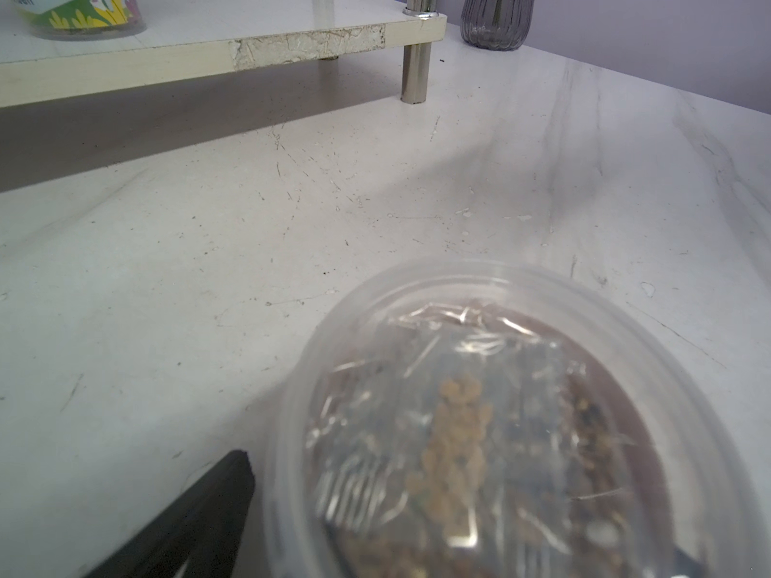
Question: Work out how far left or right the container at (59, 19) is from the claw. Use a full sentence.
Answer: For the fingers to line up with the container at (59, 19), the hand should shift 16.9 centimetres left.

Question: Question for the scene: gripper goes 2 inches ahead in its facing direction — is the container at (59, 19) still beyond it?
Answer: Yes.

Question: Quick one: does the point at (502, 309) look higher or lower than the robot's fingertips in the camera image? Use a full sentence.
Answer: The point at (502, 309) is higher in the camera image.

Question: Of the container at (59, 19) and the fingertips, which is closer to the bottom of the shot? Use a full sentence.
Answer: The fingertips are closer to the bottom edge than the container at (59, 19).

